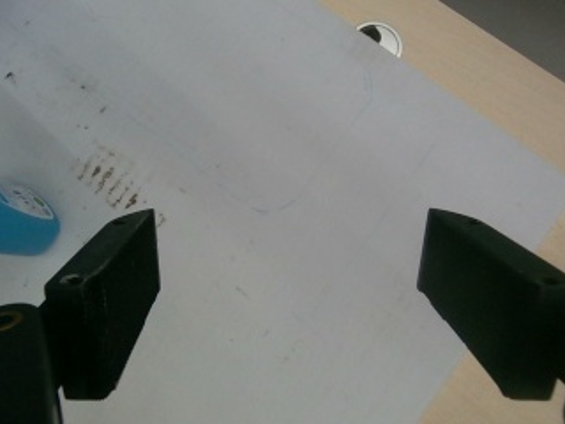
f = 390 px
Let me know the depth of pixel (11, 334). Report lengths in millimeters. Approx. 58 millimeters
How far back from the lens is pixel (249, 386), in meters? Approx. 0.325 meters
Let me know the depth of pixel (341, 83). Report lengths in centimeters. Approx. 37.1 centimeters
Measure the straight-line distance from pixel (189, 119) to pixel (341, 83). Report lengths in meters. Approx. 0.149 meters
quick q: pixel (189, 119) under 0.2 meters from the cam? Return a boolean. False
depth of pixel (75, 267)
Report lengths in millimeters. Approx. 69 millimeters
